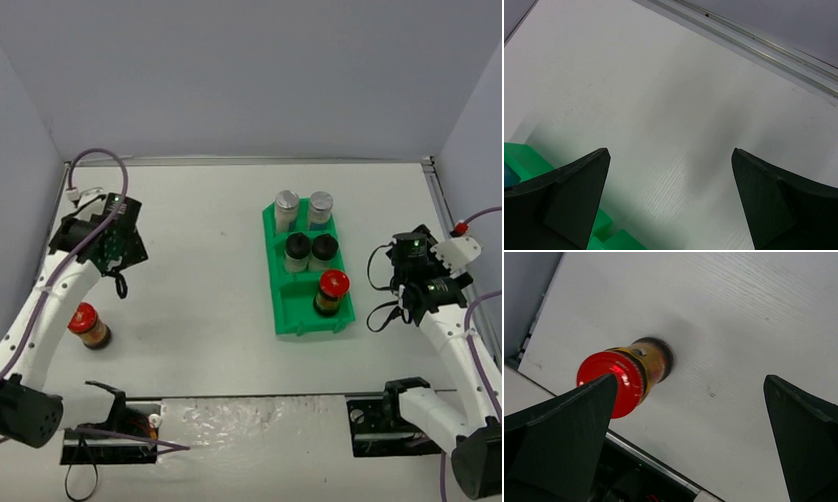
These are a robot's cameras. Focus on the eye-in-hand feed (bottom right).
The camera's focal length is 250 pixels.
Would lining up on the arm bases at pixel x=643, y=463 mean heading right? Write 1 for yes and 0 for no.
0
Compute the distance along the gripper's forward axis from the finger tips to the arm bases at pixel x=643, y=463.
1.3 inches
